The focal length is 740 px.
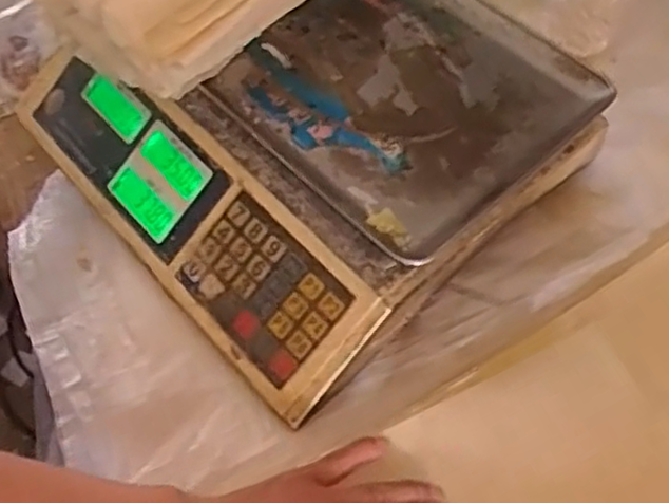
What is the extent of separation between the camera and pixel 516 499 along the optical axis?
47.0 cm

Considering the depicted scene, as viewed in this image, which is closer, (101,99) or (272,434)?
(272,434)

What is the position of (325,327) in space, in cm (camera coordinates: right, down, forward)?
(-0.6, 4.5, 46.4)

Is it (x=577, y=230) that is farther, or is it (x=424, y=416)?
(x=577, y=230)

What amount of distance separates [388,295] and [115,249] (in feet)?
0.70

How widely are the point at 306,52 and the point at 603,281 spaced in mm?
278

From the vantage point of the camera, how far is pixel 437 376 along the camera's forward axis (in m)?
0.51

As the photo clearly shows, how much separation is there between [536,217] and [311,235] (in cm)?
20.5

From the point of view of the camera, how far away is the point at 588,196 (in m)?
0.60

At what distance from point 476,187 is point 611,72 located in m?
0.29

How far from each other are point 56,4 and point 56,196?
6.86 inches

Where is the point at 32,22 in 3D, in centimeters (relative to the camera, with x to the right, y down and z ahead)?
(-29.3, -22.0, 69.0)

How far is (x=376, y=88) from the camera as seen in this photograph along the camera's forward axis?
0.52 m

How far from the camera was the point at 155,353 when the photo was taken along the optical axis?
493 mm

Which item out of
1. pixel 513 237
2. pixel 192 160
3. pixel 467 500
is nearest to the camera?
pixel 467 500

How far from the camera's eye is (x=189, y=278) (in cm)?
50.3

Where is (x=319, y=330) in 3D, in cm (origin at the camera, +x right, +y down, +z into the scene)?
(-1.0, 4.7, 46.5)

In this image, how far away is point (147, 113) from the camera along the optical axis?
0.53 meters

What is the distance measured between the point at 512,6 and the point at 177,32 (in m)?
0.37

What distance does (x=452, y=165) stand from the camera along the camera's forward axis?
1.607 feet

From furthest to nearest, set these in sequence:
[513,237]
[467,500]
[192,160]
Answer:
[513,237] → [192,160] → [467,500]

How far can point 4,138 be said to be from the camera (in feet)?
2.21

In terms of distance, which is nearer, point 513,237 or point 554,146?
point 554,146
